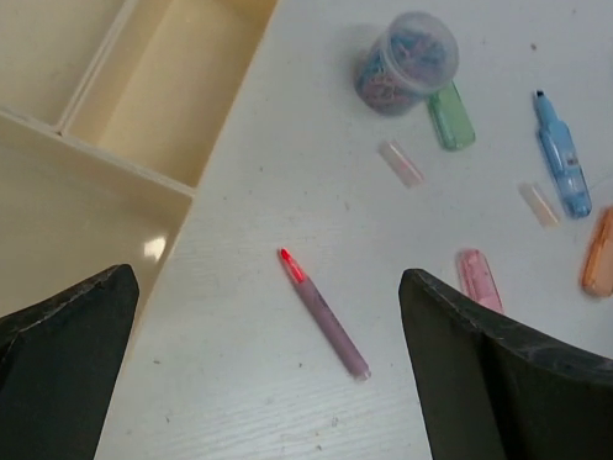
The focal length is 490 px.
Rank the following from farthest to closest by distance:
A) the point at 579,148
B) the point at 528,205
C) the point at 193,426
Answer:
the point at 579,148 → the point at 528,205 → the point at 193,426

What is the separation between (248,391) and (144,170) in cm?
15.9

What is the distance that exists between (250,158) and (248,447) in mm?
192

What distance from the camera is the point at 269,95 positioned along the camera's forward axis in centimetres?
35.3

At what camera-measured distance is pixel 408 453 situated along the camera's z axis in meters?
0.344

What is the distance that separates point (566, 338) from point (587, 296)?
0.145 feet

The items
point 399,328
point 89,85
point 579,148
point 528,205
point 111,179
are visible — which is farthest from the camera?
point 579,148

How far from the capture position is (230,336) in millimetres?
315

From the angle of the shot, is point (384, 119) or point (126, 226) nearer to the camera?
point (126, 226)

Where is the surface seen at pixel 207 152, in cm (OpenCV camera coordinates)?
(-6.7, -5.3, 32.7)

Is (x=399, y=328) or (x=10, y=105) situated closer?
(x=10, y=105)

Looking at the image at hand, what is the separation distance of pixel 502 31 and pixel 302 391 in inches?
14.15

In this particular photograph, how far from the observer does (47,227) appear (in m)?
0.284

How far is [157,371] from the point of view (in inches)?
11.66

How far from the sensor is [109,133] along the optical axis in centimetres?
30.7

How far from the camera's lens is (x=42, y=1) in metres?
0.304

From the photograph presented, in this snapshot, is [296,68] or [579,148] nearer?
[296,68]

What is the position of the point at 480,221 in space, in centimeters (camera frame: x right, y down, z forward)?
(14.0, -0.7, 39.8)

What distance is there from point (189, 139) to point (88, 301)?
22.6cm

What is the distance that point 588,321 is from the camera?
41.9 cm

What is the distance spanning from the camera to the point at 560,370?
0.238 ft

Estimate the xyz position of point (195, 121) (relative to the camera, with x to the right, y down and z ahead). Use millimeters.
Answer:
(-76, -74, 328)

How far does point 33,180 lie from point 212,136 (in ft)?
0.381
